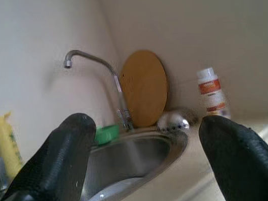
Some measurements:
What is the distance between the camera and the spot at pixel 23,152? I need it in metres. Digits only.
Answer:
0.664
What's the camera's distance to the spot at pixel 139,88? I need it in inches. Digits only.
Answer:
30.3
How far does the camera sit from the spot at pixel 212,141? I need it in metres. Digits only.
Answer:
0.090
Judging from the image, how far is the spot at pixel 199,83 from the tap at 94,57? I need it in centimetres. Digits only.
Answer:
44.5
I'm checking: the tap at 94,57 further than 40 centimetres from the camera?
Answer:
Yes
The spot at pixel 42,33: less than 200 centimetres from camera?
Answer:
Yes
